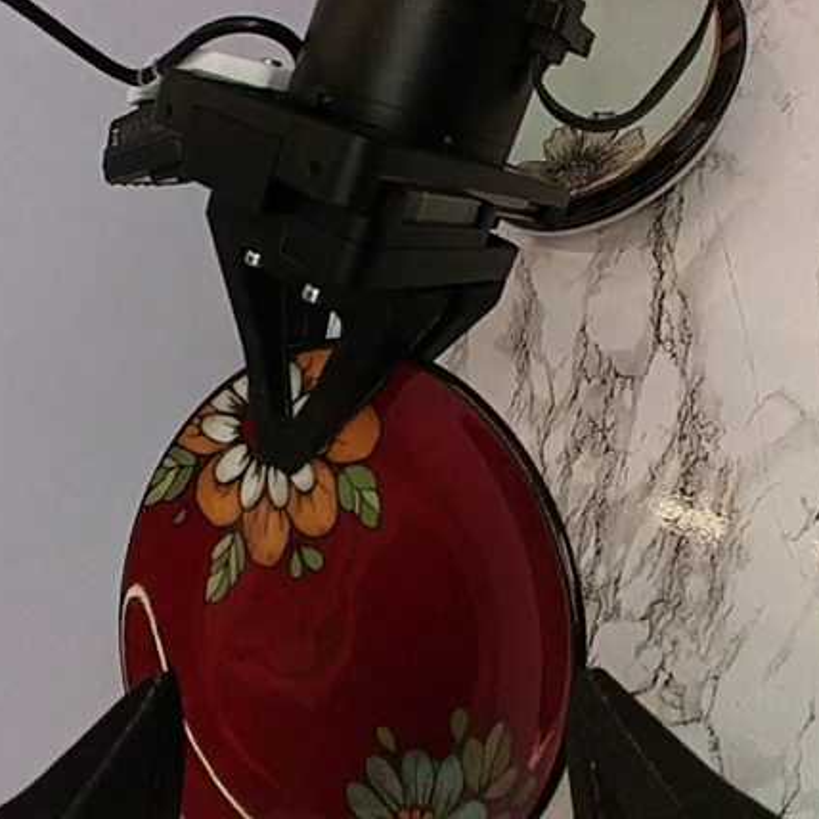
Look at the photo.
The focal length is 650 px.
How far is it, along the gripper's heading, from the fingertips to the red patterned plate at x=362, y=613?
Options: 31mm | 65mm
65mm
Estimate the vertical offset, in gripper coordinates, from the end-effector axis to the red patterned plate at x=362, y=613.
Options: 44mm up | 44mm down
44mm down
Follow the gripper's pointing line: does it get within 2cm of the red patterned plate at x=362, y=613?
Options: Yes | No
No
